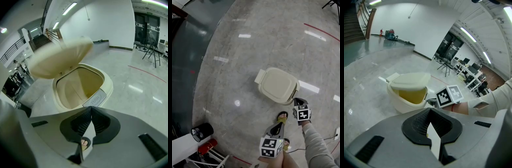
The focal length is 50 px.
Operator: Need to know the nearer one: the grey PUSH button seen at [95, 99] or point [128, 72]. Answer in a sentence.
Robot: Comparing the grey PUSH button seen at [95, 99] with point [128, 72], the nearer to the camera is the grey PUSH button seen at [95, 99].
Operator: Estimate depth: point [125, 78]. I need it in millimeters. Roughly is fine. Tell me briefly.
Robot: Point [125, 78] is at a depth of 538mm.
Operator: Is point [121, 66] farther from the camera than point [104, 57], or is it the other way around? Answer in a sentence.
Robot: Between point [104, 57] and point [121, 66], the one that lies farther from the camera is point [104, 57].
